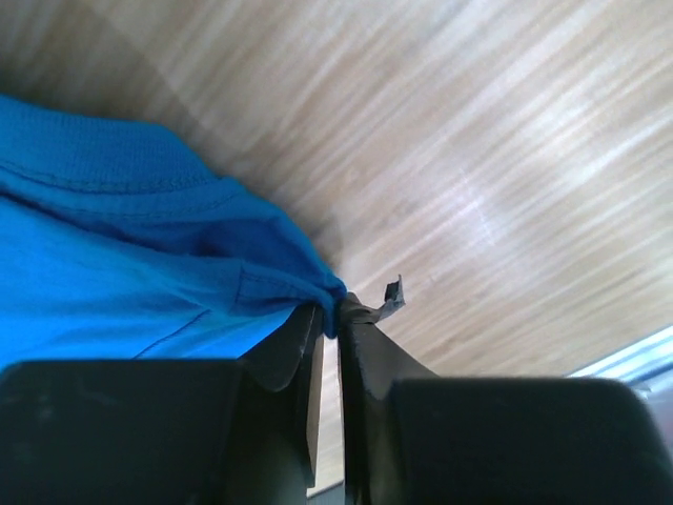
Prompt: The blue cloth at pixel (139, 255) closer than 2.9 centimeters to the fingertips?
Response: no

